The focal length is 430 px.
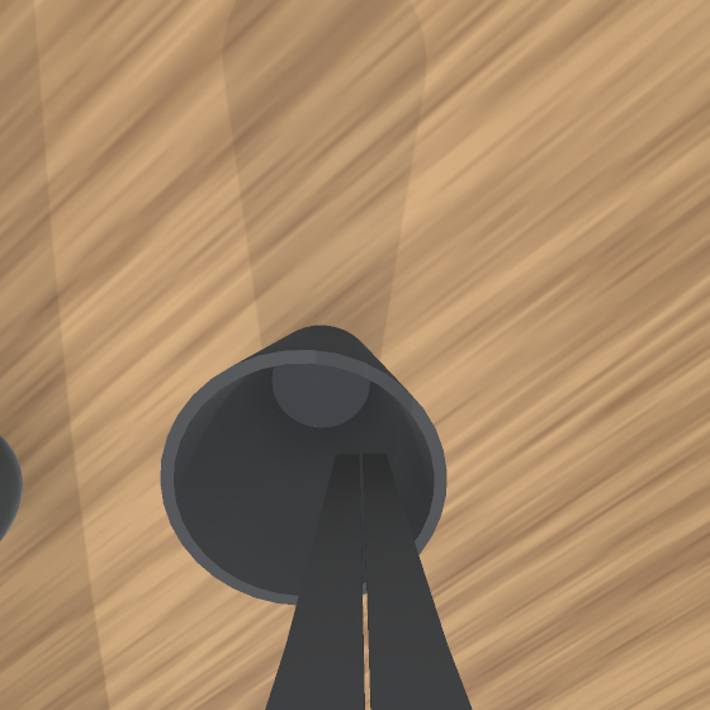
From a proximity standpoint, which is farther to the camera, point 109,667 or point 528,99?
point 109,667

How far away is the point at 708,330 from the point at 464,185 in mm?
121

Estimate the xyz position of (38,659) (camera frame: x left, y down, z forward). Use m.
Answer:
(0.156, 0.151, 0.211)

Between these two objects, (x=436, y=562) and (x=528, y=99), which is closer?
(x=528, y=99)

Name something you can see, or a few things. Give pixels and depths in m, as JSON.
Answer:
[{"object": "cup", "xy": [284, 453], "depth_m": 0.157}]

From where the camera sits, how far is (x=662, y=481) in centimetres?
19.7

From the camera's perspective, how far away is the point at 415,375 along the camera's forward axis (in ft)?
0.593

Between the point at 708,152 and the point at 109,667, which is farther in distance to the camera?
the point at 109,667

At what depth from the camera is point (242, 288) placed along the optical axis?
17.0cm

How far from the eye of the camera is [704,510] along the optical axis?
20.1 cm

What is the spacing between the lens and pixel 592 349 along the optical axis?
180 millimetres

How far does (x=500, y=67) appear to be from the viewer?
15.3 cm

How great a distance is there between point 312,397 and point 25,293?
0.119 m

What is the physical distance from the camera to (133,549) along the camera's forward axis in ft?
0.648

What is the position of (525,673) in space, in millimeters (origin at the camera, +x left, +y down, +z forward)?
(-89, 166, 223)

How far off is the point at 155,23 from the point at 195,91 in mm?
24

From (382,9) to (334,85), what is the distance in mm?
29

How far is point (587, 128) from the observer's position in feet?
0.521
